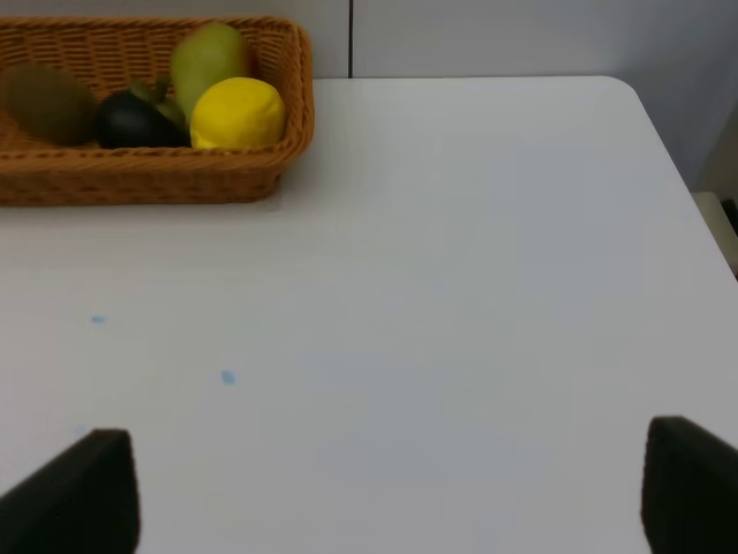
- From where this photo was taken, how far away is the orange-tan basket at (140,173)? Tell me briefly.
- 0.482 metres.
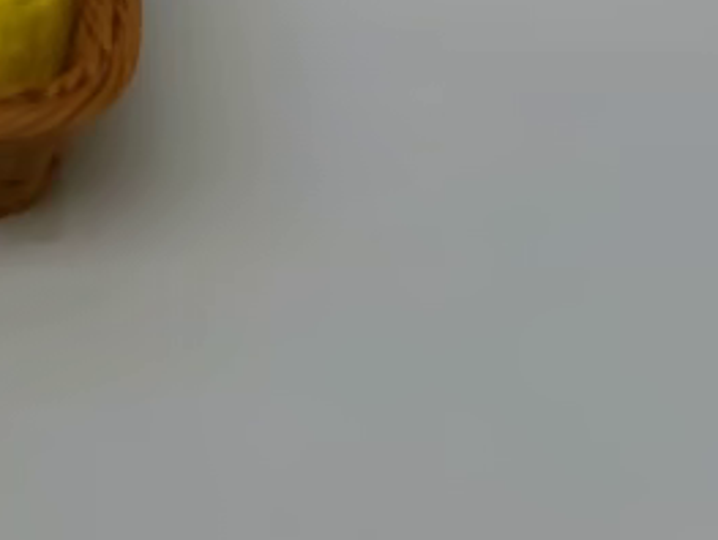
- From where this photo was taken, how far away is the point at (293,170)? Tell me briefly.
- 0.575 metres.
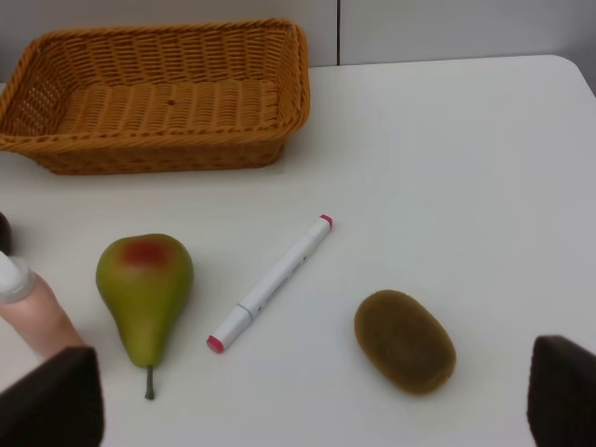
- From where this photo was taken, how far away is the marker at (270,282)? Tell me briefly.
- 0.447 metres.
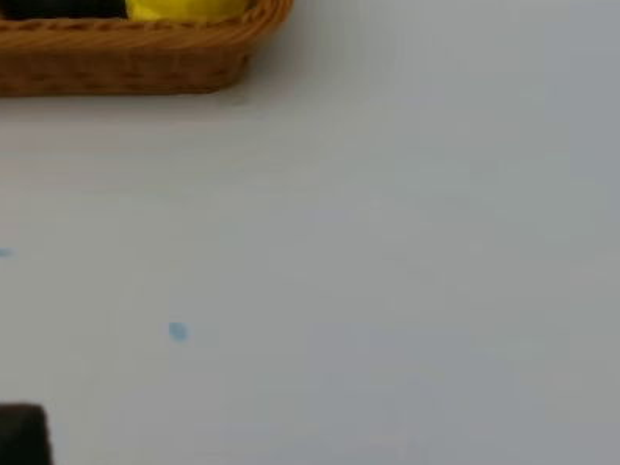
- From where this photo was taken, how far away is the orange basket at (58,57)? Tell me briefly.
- 0.502 metres.
